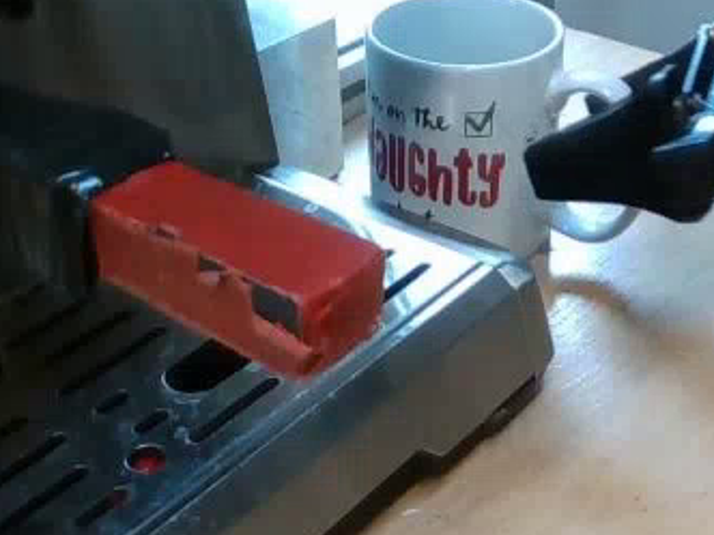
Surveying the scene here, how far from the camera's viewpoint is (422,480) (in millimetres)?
440

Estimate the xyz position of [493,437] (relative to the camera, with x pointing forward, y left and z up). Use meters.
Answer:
(0.459, -0.048, -0.060)

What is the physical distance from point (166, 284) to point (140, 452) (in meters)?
0.178

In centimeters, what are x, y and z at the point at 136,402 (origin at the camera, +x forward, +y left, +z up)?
(39.3, 6.5, -4.0)

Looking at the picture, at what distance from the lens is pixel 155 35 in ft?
1.490

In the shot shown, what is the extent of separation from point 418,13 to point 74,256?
14.34 inches

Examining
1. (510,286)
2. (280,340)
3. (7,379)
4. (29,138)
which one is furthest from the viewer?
(510,286)

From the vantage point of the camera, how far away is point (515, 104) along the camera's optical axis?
1.661 feet

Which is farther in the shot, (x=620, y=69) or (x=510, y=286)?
(x=620, y=69)

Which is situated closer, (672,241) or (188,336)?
(188,336)

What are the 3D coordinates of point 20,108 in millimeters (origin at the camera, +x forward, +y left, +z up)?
(231, 57, 27)

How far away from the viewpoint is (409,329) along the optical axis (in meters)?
0.417

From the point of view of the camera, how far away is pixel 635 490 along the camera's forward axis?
43.2 centimetres

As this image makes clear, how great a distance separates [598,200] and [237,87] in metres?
0.143

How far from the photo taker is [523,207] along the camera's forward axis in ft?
1.761

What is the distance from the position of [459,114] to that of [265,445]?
18.4 centimetres

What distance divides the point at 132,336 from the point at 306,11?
22.0 cm

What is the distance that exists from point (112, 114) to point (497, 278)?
23.4cm

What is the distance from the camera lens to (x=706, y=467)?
44.2 cm

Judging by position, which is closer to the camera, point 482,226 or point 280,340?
point 280,340

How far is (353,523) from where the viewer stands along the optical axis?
1.391 feet

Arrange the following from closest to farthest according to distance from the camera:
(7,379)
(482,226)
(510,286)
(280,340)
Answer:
1. (280,340)
2. (7,379)
3. (510,286)
4. (482,226)

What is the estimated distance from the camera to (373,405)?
395mm
